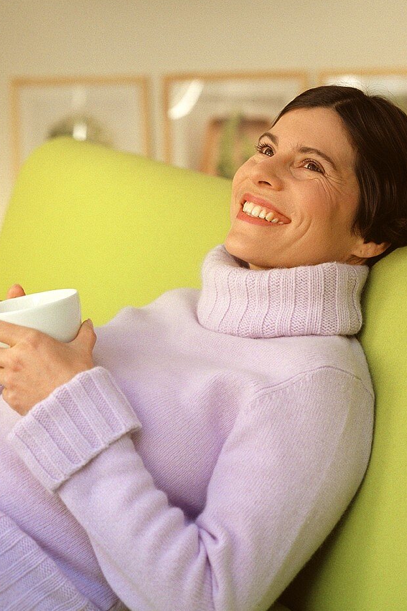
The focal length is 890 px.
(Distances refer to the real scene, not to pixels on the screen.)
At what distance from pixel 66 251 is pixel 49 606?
3.93 ft

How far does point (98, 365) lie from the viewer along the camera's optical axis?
1.29m

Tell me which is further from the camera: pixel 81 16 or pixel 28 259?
pixel 81 16

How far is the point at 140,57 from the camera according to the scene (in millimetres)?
3988

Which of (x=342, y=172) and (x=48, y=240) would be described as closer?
(x=342, y=172)

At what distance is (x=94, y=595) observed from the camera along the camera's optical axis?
1.14 m

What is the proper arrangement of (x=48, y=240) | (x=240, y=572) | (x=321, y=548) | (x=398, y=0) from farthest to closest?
(x=398, y=0) → (x=48, y=240) → (x=321, y=548) → (x=240, y=572)

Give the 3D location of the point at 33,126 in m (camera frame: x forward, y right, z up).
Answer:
(4.07, -0.77, 0.81)

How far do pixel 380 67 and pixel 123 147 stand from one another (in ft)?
3.94

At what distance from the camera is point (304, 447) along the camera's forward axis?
108 cm

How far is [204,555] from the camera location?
1034 millimetres

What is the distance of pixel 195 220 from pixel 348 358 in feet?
2.40

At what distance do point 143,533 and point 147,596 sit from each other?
7 cm

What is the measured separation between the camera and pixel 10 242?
7.94 feet

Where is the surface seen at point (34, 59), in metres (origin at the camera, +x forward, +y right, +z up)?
(3.98, -0.75, 1.09)

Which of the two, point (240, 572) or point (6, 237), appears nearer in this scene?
point (240, 572)

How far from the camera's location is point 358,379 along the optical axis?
1.17 meters

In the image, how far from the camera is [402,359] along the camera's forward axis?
118 centimetres

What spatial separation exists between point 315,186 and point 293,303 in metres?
0.19

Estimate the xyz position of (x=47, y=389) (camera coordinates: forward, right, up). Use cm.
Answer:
(112, -20, -11)

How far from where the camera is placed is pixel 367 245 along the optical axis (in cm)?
138

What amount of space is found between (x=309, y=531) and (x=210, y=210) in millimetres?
884

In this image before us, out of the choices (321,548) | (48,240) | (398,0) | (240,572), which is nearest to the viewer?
(240,572)
